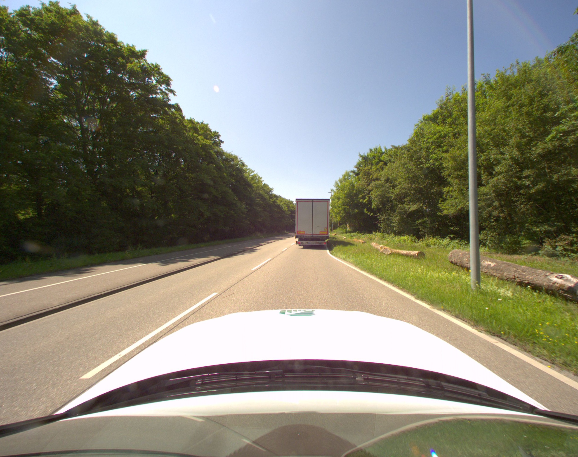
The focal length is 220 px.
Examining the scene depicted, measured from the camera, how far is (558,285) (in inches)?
157

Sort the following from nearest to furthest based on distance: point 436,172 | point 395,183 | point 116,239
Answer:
point 116,239
point 436,172
point 395,183

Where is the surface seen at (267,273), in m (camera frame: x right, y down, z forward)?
(-0.69, 1.50, 7.40)

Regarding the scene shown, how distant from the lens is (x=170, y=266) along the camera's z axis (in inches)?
395

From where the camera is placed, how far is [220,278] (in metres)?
7.22

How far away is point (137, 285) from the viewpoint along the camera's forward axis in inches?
281

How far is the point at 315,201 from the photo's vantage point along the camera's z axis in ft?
52.7

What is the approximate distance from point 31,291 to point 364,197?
110ft

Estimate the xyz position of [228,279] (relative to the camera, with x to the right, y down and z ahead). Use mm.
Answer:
(-1844, 1551, 6828)

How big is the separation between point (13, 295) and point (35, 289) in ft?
1.88

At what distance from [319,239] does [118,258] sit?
12.1 m

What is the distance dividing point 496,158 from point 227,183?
87.9ft

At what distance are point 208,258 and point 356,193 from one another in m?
28.3

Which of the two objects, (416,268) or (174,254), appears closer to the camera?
(416,268)

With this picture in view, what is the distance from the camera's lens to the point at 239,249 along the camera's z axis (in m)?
17.6

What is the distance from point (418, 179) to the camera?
19.4 metres

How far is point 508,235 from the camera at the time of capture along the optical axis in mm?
11231

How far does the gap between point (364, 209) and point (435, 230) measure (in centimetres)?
1487

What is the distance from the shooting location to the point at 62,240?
13686 mm

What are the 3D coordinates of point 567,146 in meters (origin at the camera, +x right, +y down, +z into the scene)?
(9.27, -2.69, 7.01)

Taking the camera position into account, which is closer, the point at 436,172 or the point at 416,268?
the point at 416,268

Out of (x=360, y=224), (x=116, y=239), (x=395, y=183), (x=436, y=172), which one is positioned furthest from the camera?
(x=360, y=224)
